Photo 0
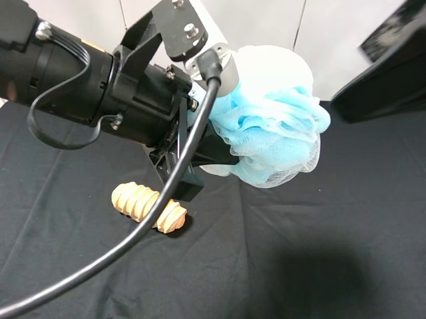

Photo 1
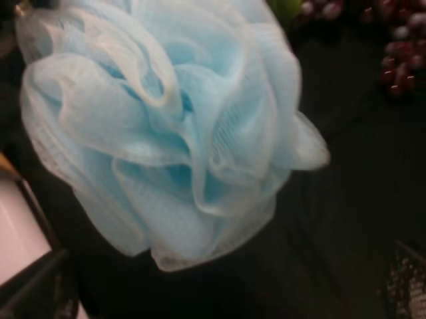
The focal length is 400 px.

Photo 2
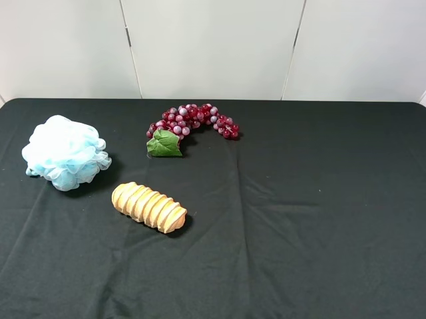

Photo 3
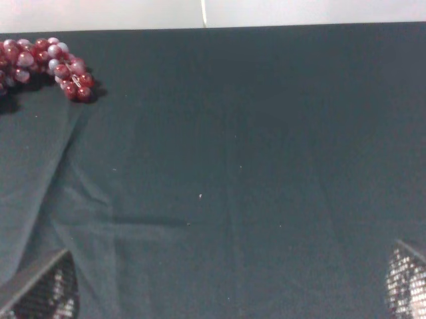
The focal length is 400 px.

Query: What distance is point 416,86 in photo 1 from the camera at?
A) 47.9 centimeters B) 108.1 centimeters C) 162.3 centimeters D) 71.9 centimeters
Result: A
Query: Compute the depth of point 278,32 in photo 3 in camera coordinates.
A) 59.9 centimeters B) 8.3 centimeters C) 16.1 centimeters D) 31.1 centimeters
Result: A
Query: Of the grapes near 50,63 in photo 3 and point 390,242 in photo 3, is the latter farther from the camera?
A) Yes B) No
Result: B
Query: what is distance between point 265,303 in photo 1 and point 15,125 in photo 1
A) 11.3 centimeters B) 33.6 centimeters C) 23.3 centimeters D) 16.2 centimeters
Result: B
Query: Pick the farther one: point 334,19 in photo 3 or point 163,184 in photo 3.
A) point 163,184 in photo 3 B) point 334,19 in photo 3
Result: B
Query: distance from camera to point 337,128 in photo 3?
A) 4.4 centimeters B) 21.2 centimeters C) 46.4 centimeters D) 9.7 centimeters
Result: C
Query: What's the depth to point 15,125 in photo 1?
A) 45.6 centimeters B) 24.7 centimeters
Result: A
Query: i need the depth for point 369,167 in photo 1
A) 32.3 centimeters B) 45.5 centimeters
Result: B
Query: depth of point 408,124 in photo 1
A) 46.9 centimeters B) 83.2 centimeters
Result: A
